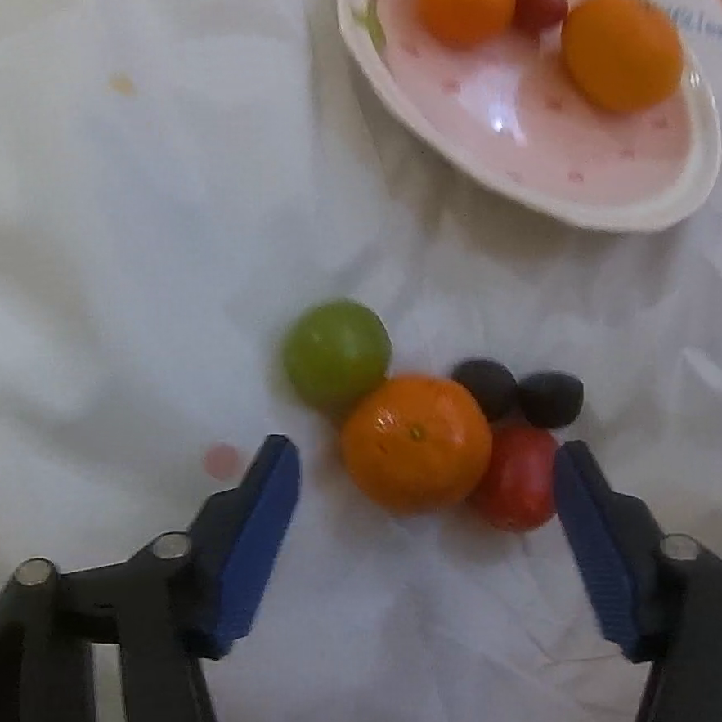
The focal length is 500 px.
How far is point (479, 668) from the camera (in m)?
0.137
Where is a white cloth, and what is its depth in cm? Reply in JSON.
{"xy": [141, 147], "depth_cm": 13.7}
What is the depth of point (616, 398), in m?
0.187
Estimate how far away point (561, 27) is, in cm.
22.3
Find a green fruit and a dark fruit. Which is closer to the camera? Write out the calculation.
Green fruit: at (337, 350), depth ≈ 14.1 cm
Dark fruit: at (550, 398), depth ≈ 16.6 cm
Comparison: 14.1 < 16.6
Closer to the camera: green fruit
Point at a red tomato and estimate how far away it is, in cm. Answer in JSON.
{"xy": [513, 494], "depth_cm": 14.5}
